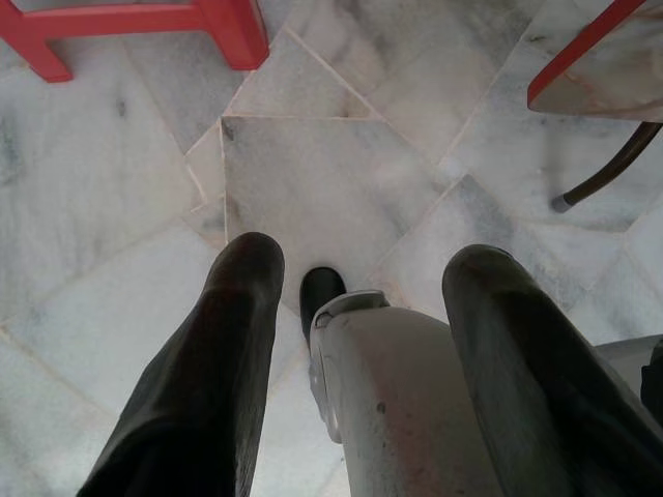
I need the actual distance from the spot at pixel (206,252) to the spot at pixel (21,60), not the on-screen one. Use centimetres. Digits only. 39.1
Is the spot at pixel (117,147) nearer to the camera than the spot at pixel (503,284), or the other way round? spot at pixel (503,284)
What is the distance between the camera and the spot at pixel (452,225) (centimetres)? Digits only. 65.4
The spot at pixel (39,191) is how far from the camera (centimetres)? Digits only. 61.9
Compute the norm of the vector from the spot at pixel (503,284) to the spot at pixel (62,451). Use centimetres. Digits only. 74.7
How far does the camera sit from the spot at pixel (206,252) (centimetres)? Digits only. 63.0
